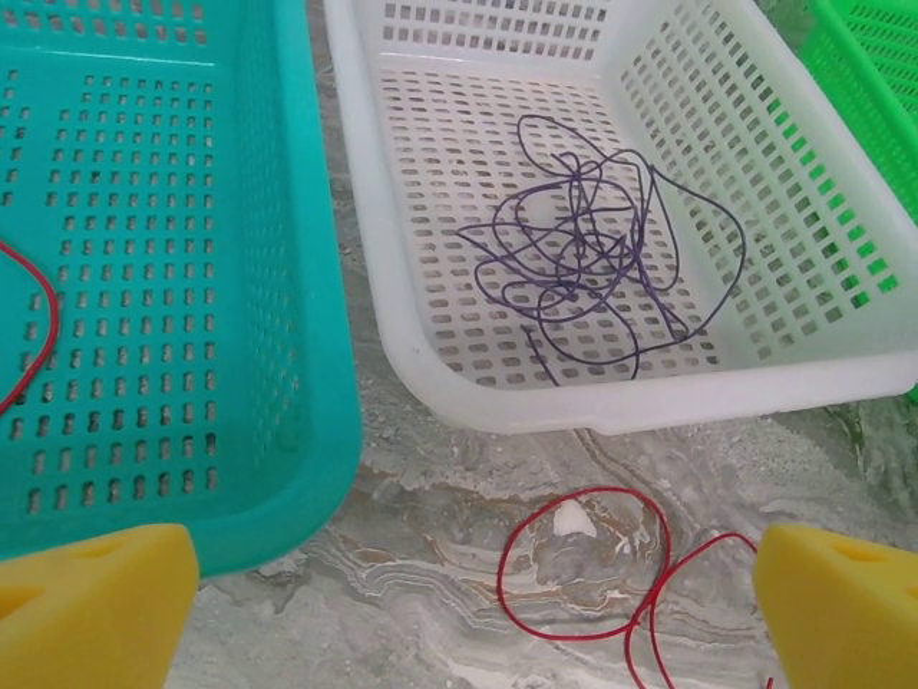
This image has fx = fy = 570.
**How far forward along the approach axis does the green basket at pixel <858, 50> sit relative to the gripper's fingertips? (in millimeters)**
approximately 351 mm

**How far is the white basket at pixel <690, 82> from the tool's pointing line, up or down, in the wrist camera image? (in millimeters)**
69 mm up

**What advance is still needed to bring the fingertips level with the teal basket at pixel <164, 178>? (in millimeters)**
approximately 235 mm

**How far does the hand need to go straight ahead to be even with the white basket at pixel <690, 82>? (in millimeters)**
approximately 347 mm

**The green basket at pixel <858, 50>: lateral and vertical shift needed to align the TCP? (in millimeters)**
255 mm to the right, 89 mm up

**In the gripper's frame, what's the up/down move from the current aim to the teal basket at pixel <164, 178>? (in millimeters)**
24 mm up

**quick check: the white basket at pixel <690, 82> left or right of the tool tip**
right

